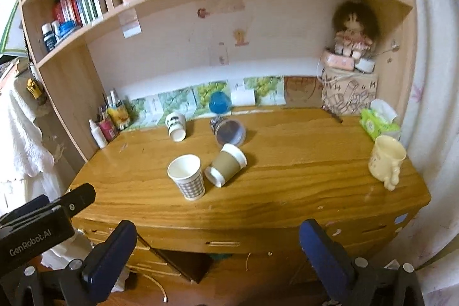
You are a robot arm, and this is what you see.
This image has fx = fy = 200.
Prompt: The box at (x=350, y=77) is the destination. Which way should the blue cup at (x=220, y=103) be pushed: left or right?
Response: right

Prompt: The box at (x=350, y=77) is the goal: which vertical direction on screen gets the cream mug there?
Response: up

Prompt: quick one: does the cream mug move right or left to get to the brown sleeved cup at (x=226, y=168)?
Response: left

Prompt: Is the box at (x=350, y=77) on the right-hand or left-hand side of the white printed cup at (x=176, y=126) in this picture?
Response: right

